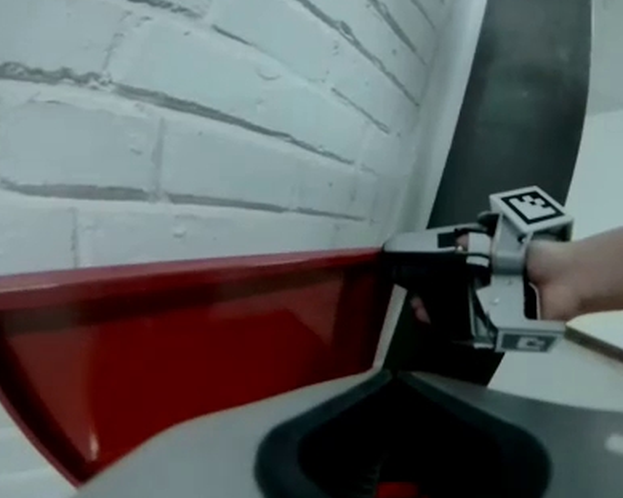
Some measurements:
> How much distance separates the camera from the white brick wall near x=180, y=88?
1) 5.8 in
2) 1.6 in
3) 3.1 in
1)
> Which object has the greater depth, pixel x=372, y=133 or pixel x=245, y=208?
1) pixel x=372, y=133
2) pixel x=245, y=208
1)
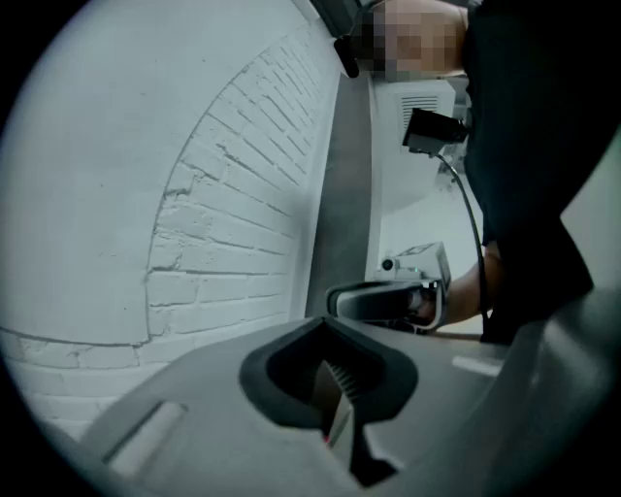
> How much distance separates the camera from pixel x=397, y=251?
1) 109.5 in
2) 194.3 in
1)
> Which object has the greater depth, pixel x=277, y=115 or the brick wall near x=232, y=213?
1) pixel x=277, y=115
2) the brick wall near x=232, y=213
1)
